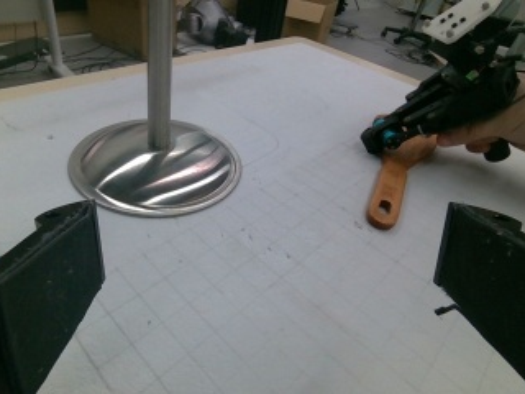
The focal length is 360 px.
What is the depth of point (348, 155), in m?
0.376
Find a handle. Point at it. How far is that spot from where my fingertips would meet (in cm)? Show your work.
Where the fingertips would meet: pixel (265, 217), depth ≈ 11.2 cm
Handle: pixel (388, 192), depth ≈ 31.3 cm
Ahead = object depth - fingertip depth = 31.3 - 11.2 = 20.1 cm
Right of the fingertips ≈ 12.8 cm
Down from the fingertips ≈ -0.9 cm
Straight-line distance = √(ahead² + right² + down²) = √(20.1² + 12.8² + (-0.9)²) = 23.8 cm
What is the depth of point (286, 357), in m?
0.187
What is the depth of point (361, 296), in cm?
22.7
